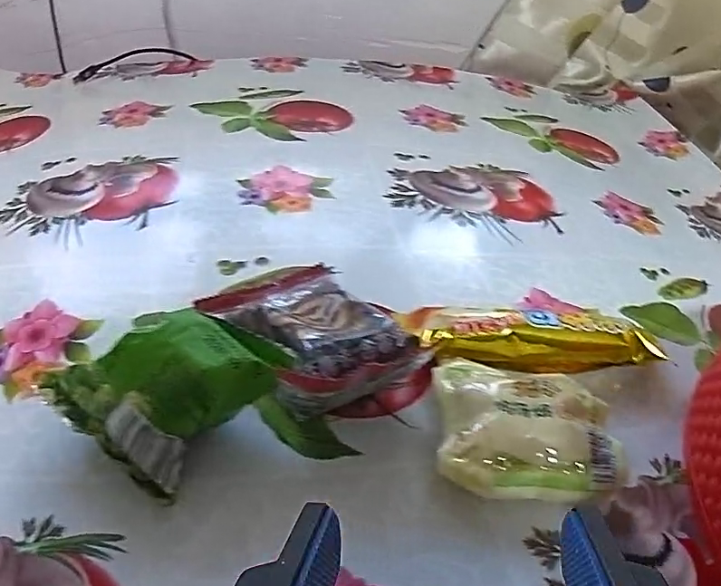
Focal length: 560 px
i need the depth for the surface at (54, 527)
A rough figure will do. -> 6 inches.
i need the depth for the surface at (50, 347)
A rough figure will do. -> 8 inches.
i need the depth for the surface at (190, 78)
A rough figure will do. -> 18 inches.
